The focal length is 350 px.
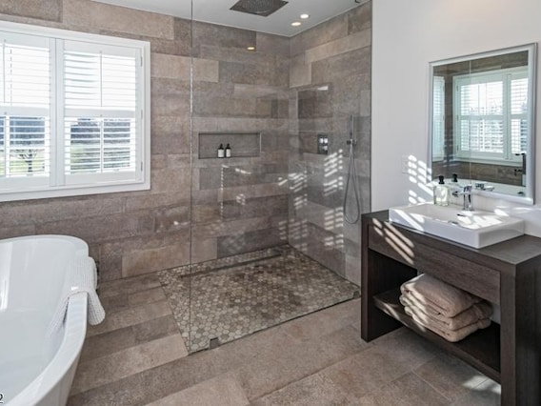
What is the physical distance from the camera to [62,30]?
2.92m

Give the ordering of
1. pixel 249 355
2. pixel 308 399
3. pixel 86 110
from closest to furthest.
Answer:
1. pixel 308 399
2. pixel 249 355
3. pixel 86 110

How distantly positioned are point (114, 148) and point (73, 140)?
0.35 metres

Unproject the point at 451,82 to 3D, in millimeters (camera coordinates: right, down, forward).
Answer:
(1203, -800, 2359)

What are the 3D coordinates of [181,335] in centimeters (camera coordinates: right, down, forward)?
(-65, 97, 251)

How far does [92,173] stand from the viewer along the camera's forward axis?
3.18 m

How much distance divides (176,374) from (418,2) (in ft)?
9.82

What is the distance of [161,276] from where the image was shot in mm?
3504

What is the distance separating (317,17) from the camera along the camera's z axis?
11.1 ft

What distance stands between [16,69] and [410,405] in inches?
145

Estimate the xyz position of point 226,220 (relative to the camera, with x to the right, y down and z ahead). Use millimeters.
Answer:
(-482, 191, 3752)

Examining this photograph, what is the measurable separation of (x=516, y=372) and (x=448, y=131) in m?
1.47

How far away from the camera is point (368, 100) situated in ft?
10.0

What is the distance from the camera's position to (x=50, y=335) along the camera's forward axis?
1.98 m

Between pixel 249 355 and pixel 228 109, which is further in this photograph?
pixel 228 109

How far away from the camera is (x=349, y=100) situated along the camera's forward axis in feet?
10.7

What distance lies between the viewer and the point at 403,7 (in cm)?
264

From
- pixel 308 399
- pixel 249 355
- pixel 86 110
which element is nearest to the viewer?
pixel 308 399

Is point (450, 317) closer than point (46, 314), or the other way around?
point (450, 317)

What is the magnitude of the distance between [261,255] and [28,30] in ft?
9.68

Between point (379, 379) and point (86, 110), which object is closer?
point (379, 379)

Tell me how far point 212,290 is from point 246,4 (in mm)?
2606

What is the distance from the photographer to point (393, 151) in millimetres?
2816
